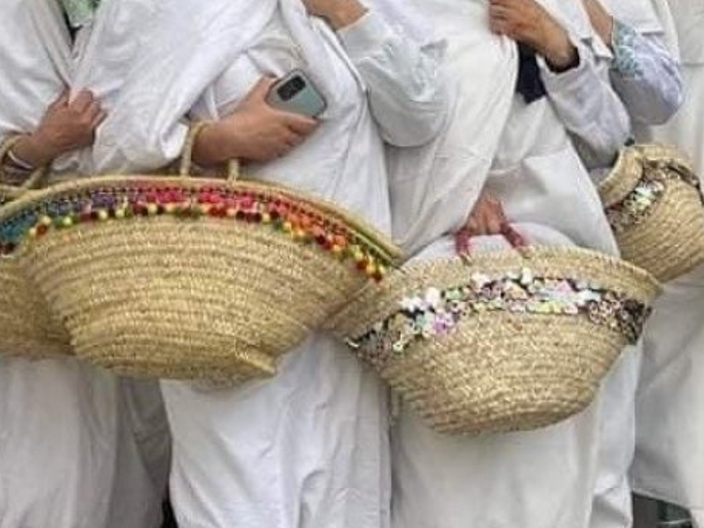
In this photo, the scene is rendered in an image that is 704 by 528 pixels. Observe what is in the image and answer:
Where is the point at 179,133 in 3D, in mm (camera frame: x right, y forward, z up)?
(-296, 2498, 226)

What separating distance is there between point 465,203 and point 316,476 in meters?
0.57

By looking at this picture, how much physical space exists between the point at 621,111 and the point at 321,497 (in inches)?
38.2

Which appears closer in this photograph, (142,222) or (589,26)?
(142,222)

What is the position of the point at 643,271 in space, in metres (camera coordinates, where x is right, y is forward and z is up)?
(0.54, 2.65, -0.01)

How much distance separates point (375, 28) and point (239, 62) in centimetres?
25

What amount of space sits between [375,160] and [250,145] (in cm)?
29

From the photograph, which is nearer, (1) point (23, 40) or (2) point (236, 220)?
(2) point (236, 220)

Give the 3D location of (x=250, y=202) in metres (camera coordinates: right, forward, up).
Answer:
(-0.16, 2.33, 0.10)

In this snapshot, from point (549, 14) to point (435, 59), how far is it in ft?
0.88

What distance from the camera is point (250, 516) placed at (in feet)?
8.47

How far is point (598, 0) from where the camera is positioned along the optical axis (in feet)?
9.64

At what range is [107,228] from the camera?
7.69 feet

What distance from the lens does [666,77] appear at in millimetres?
2902

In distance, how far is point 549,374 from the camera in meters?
2.44

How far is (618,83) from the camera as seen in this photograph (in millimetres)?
2882

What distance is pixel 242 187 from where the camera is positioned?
2.34 metres

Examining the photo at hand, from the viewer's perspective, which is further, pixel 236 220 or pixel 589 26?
pixel 589 26

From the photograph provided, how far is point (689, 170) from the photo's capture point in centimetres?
296

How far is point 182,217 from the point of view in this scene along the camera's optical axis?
91.8 inches

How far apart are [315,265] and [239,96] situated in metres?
0.39
